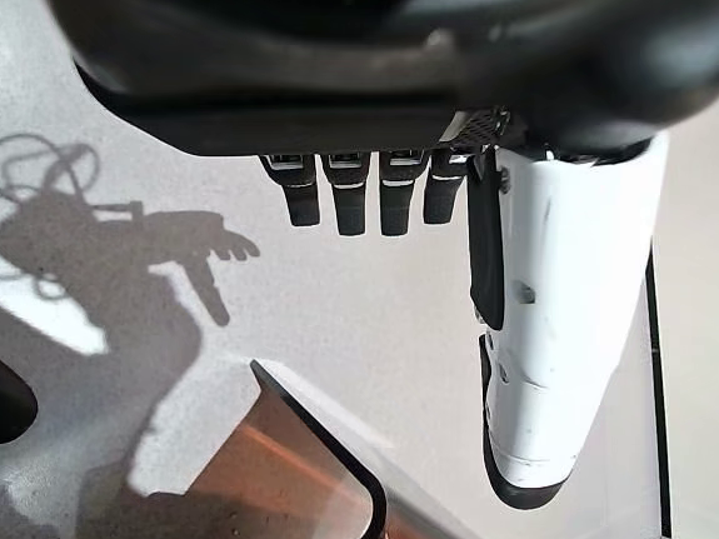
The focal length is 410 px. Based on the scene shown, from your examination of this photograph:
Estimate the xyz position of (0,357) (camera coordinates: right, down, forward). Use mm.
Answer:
(-364, 88, 423)

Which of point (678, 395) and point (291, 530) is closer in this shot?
point (291, 530)

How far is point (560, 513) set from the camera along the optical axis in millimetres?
1012

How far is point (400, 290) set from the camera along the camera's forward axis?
30.11 inches

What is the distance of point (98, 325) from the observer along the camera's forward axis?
476mm

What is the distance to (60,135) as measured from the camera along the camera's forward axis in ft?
1.536

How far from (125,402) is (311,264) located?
306 millimetres

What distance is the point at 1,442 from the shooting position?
1.334 ft

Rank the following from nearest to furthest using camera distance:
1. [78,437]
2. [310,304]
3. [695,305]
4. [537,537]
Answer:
[78,437], [310,304], [537,537], [695,305]

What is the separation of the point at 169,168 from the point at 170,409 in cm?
30.8

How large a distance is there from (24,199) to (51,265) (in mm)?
76

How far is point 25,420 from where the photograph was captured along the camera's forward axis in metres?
0.416

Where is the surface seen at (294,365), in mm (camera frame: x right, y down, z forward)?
(-98, 144, 619)

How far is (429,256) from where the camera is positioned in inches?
32.37

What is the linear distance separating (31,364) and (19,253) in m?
0.118

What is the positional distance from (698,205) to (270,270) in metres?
1.394

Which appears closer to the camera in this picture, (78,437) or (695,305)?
(78,437)

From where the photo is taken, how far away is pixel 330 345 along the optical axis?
2.171ft

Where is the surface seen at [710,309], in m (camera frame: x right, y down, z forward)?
(1.118, 0.127, 1.256)

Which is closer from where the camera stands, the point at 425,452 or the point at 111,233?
the point at 111,233

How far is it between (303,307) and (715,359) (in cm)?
138.8

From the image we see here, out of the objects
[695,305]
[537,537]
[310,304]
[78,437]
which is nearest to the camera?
[78,437]

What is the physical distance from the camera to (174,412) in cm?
51.6
